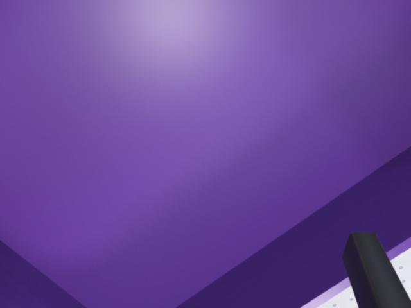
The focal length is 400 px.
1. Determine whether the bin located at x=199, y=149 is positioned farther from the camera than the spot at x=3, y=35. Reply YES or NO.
YES
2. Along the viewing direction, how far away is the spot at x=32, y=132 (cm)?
23.0 centimetres
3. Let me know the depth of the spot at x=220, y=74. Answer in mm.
227 millimetres
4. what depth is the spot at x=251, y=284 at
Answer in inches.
10.1 inches
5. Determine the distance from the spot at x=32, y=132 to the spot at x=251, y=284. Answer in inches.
6.4 inches
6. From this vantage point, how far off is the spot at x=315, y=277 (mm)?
228 millimetres
